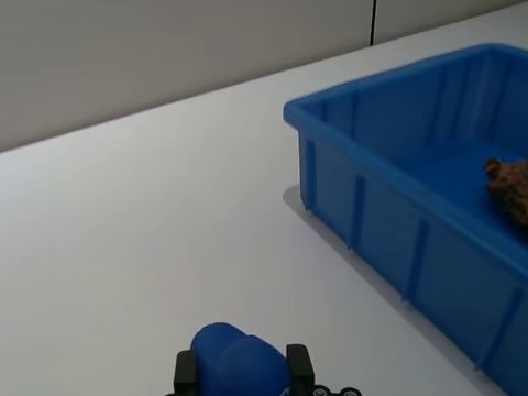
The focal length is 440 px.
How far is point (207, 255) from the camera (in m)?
0.272
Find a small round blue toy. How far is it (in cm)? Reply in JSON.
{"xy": [241, 384], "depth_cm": 15.5}
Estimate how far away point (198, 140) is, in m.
0.385
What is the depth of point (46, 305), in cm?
24.8
